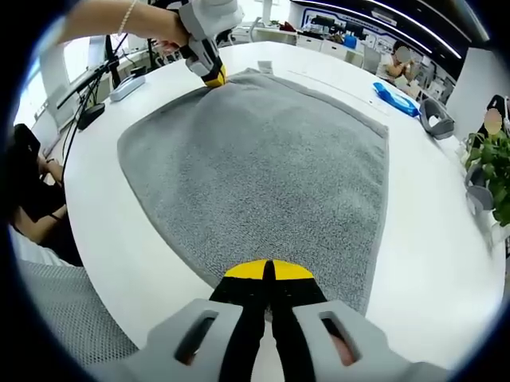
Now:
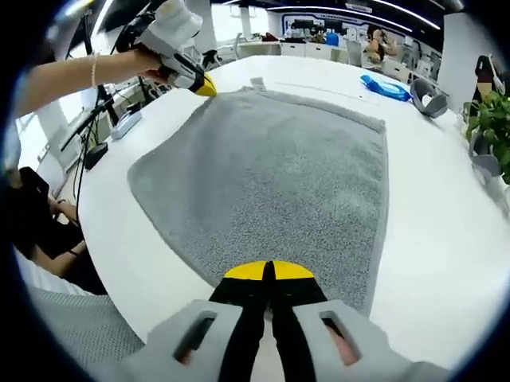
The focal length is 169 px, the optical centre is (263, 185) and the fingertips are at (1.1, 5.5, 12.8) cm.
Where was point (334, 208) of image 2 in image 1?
[337, 206]
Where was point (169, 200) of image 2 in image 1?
[161, 177]
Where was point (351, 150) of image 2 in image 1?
[355, 150]
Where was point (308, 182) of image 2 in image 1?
[312, 176]
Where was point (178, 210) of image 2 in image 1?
[171, 190]
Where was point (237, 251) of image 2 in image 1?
[233, 243]
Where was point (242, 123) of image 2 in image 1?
[248, 105]
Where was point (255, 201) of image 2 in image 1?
[256, 188]
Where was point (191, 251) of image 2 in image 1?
[182, 239]
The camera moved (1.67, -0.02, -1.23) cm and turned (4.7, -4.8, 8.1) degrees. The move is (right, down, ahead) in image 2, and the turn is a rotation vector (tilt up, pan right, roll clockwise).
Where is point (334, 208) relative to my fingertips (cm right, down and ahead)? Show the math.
Match in image 1: (337, 206)
Lens distortion: small
With the camera's turn undone = (337, 206) rotated by (-4.7, 4.8, -8.1) degrees = (359, 209)
Shift in x = 359 - 334 = 25 px
Pixels from centre = 359 - 263 = 96 px
Depth = (focal length * move right - pixels from centre * move ahead) / shift = (169 * 1.67 - 96 * (-1.23)) / 25 = (282.23 - (-118.08)) / 25 = 400.31 / 25 = 16.0 cm
Right of the camera ≈ 7.1 cm
Down from the camera ≈ 2.4 cm
From the fingertips = (right, down, depth) - fingertips = (7.1, 2.4, 16.0) - (1.1, 5.5, 12.8) = (6.0, -3.1, 3.2) cm
Between the fingers? no
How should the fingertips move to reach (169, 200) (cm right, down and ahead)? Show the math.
Match in image 1: (161, 177)
Lens distortion: too large to triangulate
Estimated depth ≈ 18.3 cm
Right of the camera ≈ -11.6 cm
Down from the camera ≈ 1.9 cm
From the fingertips = (right, down, depth) - fingertips = (-11.6, 1.9, 18.3) - (1.1, 5.5, 12.8) = (-12.7, -3.6, 5.5) cm
Between the fingers? no
